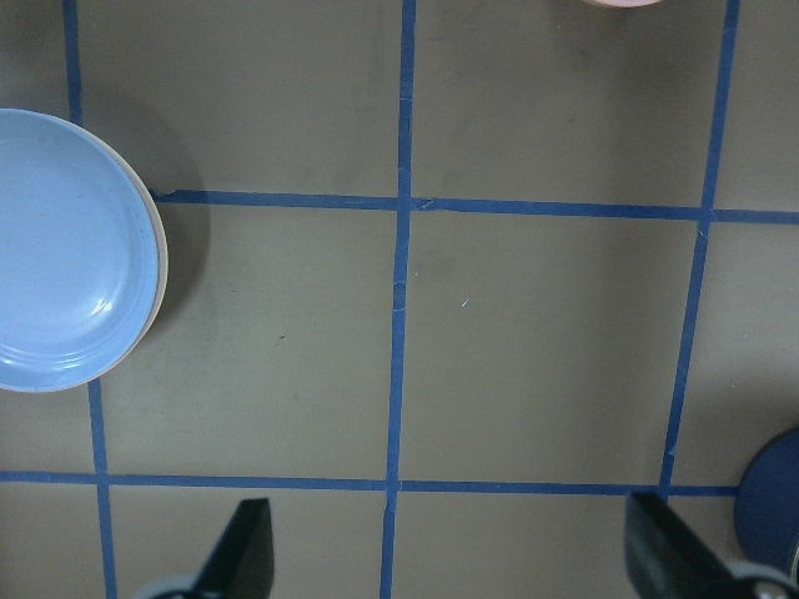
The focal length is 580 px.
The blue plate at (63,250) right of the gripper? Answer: nope
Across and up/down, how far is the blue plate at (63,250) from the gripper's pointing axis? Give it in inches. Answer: It's 10.8in left and 2.5in up.
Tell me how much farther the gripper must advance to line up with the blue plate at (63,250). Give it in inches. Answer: The blue plate at (63,250) is 11.5in ahead.
